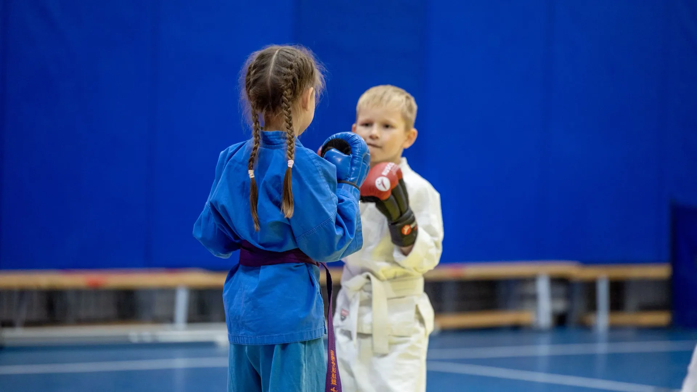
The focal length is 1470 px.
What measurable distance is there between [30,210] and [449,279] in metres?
4.22

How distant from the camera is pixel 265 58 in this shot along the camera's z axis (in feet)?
11.8

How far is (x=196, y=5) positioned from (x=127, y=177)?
1.44 metres

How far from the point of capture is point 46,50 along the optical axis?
1027 centimetres

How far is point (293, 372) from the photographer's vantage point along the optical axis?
3.47 metres

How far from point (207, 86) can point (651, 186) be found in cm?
562

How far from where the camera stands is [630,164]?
1481 cm

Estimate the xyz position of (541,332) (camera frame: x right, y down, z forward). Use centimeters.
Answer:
(173, 123, 1326)

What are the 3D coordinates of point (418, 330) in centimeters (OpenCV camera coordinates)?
(24, 46, 510)

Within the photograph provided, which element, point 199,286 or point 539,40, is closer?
point 199,286

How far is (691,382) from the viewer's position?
3947mm

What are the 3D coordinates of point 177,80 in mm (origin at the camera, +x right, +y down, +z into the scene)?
(-1284, -866, 11062)

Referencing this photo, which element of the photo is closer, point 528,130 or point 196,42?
point 196,42

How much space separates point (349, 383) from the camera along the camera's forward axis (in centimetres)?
495

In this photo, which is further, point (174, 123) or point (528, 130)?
point (528, 130)

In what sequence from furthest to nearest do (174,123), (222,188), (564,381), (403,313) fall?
(174,123), (564,381), (403,313), (222,188)

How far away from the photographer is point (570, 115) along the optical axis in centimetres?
1425

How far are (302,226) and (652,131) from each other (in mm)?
12044

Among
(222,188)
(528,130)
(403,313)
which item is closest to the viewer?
(222,188)

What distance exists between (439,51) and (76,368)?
5.37 meters

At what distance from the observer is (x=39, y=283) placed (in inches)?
390

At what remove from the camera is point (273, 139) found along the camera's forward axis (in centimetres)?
354

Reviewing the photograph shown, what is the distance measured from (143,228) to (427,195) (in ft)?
19.6
